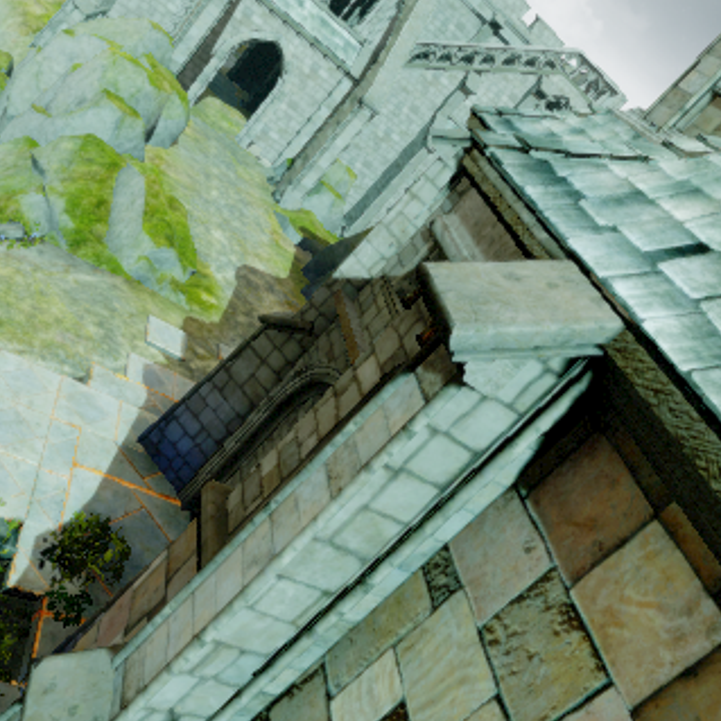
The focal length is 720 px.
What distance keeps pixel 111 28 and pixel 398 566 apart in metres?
26.3

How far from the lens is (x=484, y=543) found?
445cm

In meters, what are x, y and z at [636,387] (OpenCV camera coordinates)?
(1.42, 0.13, 3.64)

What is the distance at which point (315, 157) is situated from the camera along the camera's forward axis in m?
29.7

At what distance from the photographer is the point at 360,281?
38.4 feet

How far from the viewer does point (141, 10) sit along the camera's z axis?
29815 mm

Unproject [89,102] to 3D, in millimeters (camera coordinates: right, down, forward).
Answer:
(-8096, -7810, 21593)

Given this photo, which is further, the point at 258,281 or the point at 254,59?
the point at 254,59

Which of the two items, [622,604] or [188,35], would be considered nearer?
[622,604]

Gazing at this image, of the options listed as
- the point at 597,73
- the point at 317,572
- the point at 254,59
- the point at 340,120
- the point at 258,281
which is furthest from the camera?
the point at 254,59

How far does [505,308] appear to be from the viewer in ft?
12.7

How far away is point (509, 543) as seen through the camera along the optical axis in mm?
4301

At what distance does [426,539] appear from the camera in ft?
15.0

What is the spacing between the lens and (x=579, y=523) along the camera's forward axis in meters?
3.98

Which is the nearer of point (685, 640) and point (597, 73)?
point (685, 640)

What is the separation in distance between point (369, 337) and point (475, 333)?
7196 millimetres

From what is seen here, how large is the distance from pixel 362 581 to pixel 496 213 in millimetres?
2770

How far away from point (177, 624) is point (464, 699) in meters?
2.21

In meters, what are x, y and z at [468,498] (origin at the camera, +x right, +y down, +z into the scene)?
(0.67, 0.81, 4.43)

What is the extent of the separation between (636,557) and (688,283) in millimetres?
1520

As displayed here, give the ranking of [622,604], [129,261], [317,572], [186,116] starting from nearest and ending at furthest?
1. [622,604]
2. [317,572]
3. [129,261]
4. [186,116]

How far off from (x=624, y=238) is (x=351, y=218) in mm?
33135

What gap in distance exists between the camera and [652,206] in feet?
15.5
